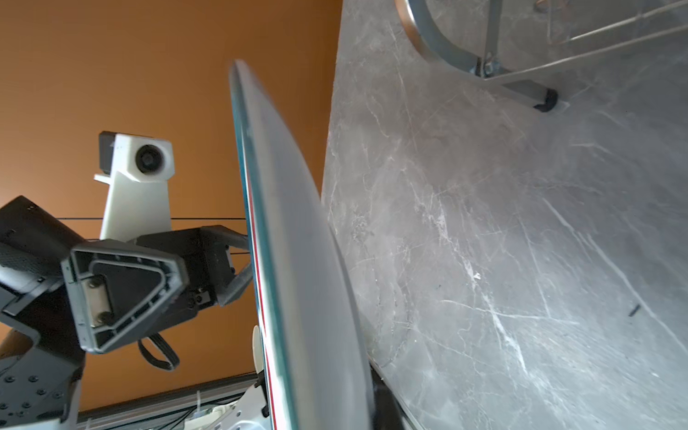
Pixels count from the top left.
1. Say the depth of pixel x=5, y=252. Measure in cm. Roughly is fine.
about 24 cm
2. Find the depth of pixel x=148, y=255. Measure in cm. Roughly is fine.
about 19 cm
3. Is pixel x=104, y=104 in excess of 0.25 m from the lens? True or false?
true
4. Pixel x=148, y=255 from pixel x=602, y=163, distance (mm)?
about 296 mm
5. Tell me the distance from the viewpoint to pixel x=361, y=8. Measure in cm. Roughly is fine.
about 50 cm
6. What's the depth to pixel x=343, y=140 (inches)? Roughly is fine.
about 22 in
